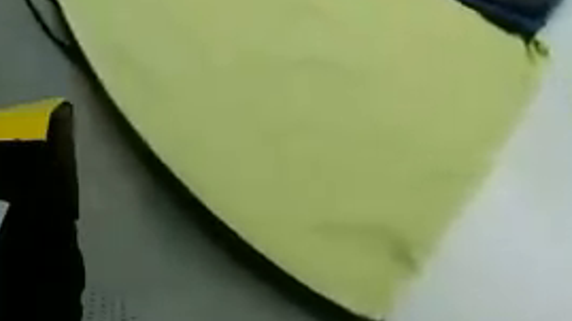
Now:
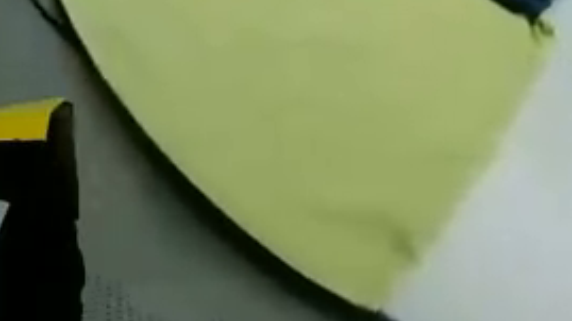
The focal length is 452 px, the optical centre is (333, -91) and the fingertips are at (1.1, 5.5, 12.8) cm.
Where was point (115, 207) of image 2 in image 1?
[116, 215]
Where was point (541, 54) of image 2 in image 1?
[535, 74]
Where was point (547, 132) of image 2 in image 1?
[541, 151]
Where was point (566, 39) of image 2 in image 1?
[561, 59]
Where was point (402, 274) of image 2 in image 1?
[404, 284]
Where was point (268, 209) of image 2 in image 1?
[270, 222]
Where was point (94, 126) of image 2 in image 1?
[98, 139]
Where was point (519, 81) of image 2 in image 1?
[514, 102]
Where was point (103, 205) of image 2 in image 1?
[103, 212]
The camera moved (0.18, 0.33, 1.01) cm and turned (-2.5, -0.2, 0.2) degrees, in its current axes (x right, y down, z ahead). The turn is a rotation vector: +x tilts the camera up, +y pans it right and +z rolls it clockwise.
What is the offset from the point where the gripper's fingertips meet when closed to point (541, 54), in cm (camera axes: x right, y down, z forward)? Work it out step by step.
Same point in image 1: (535, 74)
Lens distortion: too large to triangulate
Depth ≈ 29.2 cm
Right of the camera ≈ 15.1 cm
Down from the camera ≈ 10.5 cm
From the fingertips = (right, down, depth) - fingertips = (15.1, 10.5, 29.2) - (1.1, 5.5, 12.8) = (14.0, 5.0, 16.4) cm
Between the fingers? no
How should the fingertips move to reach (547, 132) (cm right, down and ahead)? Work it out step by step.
Same point in image 1: (541, 151)
Lens distortion: too large to triangulate
Depth ≈ 24.0 cm
Right of the camera ≈ 13.7 cm
Down from the camera ≈ 14.3 cm
From the fingertips = (right, down, depth) - fingertips = (13.7, 14.3, 24.0) - (1.1, 5.5, 12.8) = (12.6, 8.8, 11.2) cm
Between the fingers? no
